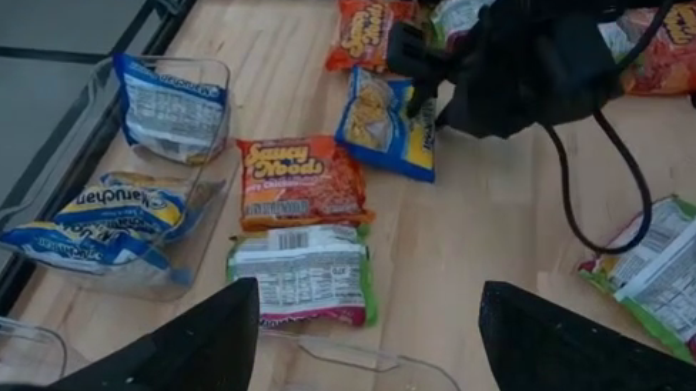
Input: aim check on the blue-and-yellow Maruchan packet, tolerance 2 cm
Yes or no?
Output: No
